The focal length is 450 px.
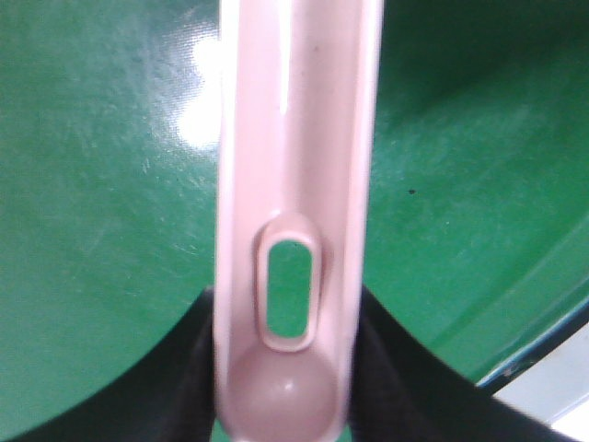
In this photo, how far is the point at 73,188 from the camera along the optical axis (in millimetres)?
226

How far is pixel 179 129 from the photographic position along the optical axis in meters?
0.202

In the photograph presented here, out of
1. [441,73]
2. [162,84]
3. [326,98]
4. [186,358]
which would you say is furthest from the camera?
[162,84]

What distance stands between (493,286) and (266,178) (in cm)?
16.1

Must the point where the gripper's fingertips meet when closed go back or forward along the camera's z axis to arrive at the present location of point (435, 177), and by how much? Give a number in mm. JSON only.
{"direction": "forward", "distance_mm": 74}

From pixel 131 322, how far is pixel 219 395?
0.222m

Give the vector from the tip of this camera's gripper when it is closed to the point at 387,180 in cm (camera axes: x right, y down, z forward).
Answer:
(4.6, -4.0, 7.8)

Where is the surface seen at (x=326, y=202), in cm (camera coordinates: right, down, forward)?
(1.0, 0.0, 10.7)

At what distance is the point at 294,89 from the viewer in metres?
0.110

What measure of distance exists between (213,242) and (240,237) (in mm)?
131

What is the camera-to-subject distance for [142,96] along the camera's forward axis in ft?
0.644

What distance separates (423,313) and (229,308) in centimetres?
16.5

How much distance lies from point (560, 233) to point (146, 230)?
0.194m

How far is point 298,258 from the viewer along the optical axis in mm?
223

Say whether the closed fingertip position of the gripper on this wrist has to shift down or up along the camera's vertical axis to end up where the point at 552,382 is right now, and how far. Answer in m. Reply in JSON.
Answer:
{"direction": "down", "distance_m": 0.055}

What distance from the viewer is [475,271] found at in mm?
217

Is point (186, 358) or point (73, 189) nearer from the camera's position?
point (186, 358)

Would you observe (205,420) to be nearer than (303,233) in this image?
Yes

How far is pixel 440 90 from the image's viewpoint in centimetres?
17.5

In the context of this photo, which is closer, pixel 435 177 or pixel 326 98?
pixel 326 98

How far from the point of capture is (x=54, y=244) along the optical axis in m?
0.247

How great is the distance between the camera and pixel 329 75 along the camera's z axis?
10.6 cm

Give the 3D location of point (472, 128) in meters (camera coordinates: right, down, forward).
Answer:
(0.075, -0.030, 0.181)

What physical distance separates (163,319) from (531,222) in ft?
0.653

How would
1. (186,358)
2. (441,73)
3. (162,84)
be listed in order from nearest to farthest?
(186,358) → (441,73) → (162,84)

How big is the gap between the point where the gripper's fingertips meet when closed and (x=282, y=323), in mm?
114

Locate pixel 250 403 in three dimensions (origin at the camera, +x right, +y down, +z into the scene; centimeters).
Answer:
(-0.6, 3.7, 8.4)
